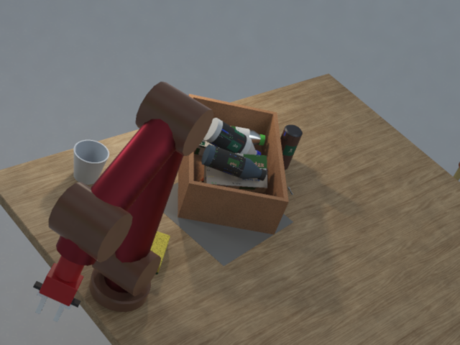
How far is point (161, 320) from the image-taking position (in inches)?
75.48

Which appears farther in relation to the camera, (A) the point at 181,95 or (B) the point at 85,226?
(A) the point at 181,95

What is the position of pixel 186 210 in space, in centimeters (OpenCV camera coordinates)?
(-11.1, 9.8, 217.0)

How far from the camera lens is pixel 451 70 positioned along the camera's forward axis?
514.9 cm

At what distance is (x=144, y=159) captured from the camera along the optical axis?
1584mm

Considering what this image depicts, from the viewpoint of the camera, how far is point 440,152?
4.437 m

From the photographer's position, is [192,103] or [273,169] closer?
[192,103]

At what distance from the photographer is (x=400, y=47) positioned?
5.195 metres

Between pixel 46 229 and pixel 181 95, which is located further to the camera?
pixel 46 229

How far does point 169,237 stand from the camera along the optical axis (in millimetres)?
2079

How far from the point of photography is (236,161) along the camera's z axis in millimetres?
2213

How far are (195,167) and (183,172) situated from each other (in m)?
0.125

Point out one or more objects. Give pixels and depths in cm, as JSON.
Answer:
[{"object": "can", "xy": [290, 142], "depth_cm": 238.2}, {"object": "bottle", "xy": [229, 139], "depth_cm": 229.8}]

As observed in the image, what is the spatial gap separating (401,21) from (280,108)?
3029 millimetres

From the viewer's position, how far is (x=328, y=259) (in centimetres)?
222.3

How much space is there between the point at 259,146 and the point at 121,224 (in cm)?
101.6

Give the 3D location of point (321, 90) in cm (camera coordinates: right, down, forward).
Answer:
(30.5, -27.4, 284.2)

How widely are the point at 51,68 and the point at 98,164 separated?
2.028 metres
